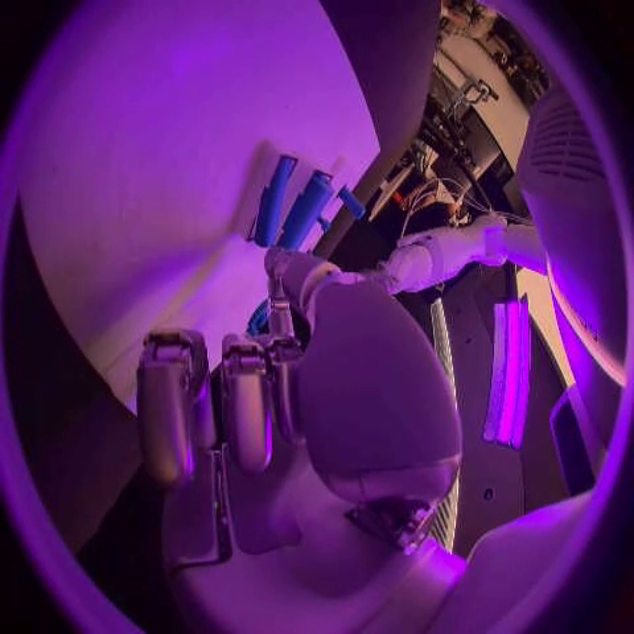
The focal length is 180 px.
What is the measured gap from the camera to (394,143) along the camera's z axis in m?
0.298

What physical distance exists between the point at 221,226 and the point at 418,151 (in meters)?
1.504

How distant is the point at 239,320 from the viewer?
269mm

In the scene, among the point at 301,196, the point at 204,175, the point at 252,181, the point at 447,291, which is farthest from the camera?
the point at 447,291

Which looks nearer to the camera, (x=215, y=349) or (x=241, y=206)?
(x=241, y=206)

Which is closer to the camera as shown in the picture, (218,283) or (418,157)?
(218,283)

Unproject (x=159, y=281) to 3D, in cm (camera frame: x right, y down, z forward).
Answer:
(-8.7, -1.6, 7.8)

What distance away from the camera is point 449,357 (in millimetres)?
1974

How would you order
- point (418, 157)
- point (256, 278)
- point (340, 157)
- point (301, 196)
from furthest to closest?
point (418, 157)
point (256, 278)
point (340, 157)
point (301, 196)

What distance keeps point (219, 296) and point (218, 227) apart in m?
0.075

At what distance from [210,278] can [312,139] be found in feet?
0.378

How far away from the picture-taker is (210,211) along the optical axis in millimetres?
83

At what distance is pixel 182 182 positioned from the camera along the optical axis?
0.185ft

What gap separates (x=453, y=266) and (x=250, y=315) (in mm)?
501

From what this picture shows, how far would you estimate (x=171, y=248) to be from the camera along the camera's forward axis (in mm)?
74

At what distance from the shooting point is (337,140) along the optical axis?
13.3 centimetres

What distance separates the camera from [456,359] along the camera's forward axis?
185.6cm

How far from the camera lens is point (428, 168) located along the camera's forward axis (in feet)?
3.427

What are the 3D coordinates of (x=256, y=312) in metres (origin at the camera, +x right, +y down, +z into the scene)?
(-0.100, -0.007, 0.310)

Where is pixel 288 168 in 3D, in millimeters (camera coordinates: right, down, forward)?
(-14, -71, 91)

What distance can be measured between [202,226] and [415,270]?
16.51 inches

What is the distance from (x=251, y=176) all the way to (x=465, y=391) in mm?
2418

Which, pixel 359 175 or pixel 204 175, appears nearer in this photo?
pixel 204 175
